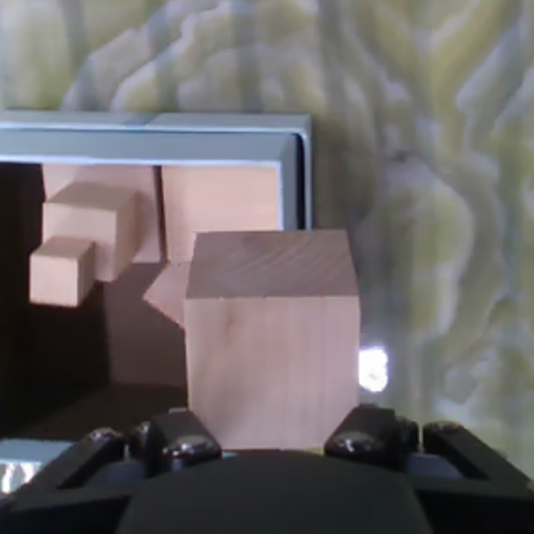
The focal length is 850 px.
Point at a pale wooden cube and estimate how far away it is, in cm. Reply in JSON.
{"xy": [64, 258], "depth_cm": 31.9}
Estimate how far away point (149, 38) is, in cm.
39.7
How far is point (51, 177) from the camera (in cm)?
36.0
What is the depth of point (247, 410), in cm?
16.7
